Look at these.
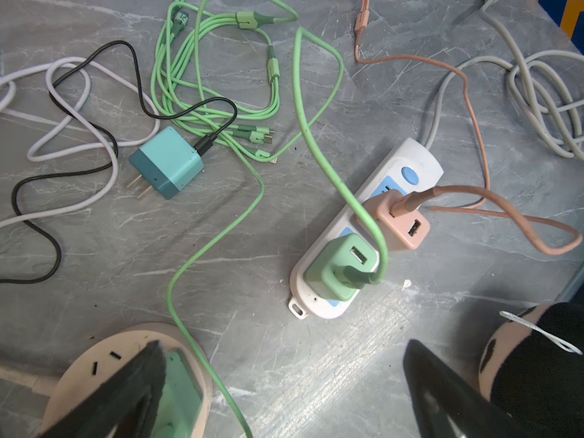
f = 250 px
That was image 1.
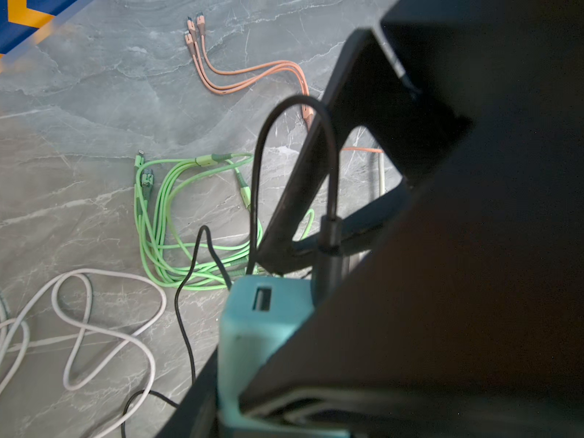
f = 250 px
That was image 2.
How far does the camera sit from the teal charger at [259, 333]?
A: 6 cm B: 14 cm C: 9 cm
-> A
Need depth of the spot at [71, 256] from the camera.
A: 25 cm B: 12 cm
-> A
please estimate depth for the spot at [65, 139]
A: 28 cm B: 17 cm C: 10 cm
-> A
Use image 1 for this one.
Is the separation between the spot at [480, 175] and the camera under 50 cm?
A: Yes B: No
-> A
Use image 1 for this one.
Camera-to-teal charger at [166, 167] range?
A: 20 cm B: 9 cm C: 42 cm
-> A
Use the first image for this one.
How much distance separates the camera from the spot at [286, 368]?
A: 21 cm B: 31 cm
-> A
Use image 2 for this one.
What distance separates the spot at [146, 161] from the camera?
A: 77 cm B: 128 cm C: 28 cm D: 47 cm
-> C
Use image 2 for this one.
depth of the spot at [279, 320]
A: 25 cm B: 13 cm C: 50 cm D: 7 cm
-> D
